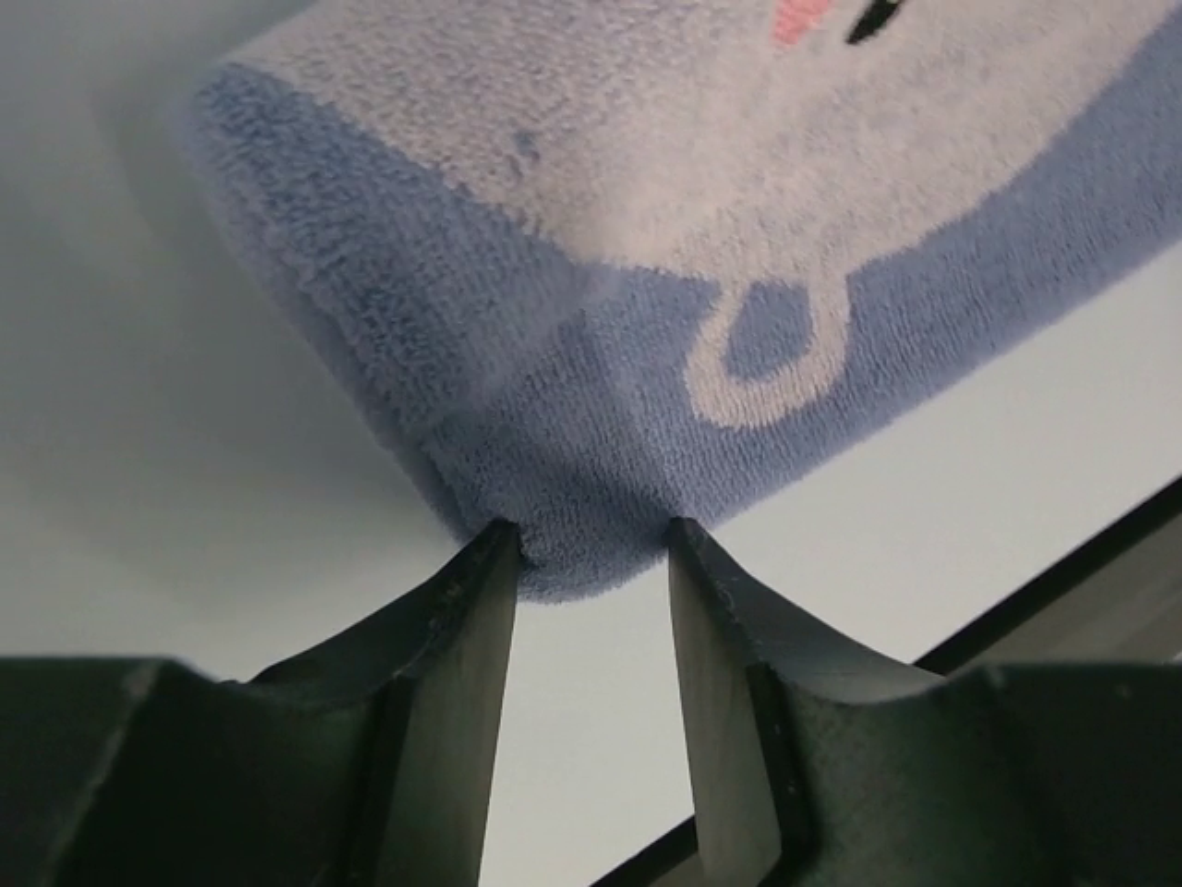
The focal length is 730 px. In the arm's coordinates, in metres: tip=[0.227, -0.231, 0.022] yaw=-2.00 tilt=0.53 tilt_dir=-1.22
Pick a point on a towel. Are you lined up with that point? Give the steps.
Towel: at (621, 257)
Going straight down, the gripper lands at: (594, 527)
Error right in the picture ≈ 0.006 m
Error up in the picture ≈ 0.056 m
Picture right, in the arm's axes = (cos(yaw), sin(yaw)) = (cos(-2.00), sin(-2.00)) = (-0.416, -0.909)
Picture up, in the arm's axes = (-sin(yaw), cos(yaw)) = (0.909, -0.416)
Move = error right * picture right + error up * picture up = 0.006 * (-0.416, -0.909) + 0.056 * (0.909, -0.416) = (0.048, -0.029) m
Target = tip + move = (0.227, -0.231) + (0.048, -0.029) = (0.275, -0.260) m
Distance to move = sqrt(0.048^2 + (-0.029)^2) = 0.056 m
Lined up (within 0.02 m)? 0.056 >= 0.02, so no
